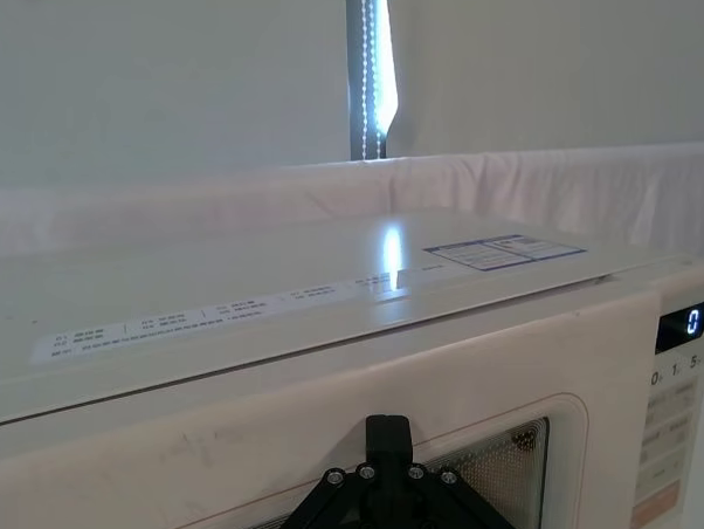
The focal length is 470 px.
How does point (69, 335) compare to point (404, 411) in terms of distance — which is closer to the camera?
point (404, 411)

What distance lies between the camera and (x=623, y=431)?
24.7cm

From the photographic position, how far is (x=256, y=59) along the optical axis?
2.186 ft

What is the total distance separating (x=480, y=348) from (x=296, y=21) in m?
0.635

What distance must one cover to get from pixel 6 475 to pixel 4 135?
0.561 meters

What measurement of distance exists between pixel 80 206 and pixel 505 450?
391mm

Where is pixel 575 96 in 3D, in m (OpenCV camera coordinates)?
(0.415, -0.311, 0.845)

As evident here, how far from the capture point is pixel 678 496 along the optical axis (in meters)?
0.313

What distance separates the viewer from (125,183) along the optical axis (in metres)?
0.427

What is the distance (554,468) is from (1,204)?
1.492ft

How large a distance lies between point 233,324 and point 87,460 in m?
0.076

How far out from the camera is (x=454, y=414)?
189mm

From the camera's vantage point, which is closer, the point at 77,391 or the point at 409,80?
the point at 77,391

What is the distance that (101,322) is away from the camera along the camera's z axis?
21.8 cm

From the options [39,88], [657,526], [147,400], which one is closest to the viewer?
[147,400]

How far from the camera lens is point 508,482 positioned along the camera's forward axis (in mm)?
220

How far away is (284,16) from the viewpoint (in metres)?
0.665

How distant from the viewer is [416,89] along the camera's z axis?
0.755 meters

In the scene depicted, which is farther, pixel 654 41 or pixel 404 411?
pixel 654 41

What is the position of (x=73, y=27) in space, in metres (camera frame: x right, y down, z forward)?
(-0.342, -0.291, 0.568)

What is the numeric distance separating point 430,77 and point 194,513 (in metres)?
0.734

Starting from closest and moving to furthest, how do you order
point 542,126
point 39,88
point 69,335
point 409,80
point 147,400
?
point 147,400
point 69,335
point 39,88
point 409,80
point 542,126

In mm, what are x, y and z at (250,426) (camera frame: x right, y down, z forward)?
(-35, 57, 163)
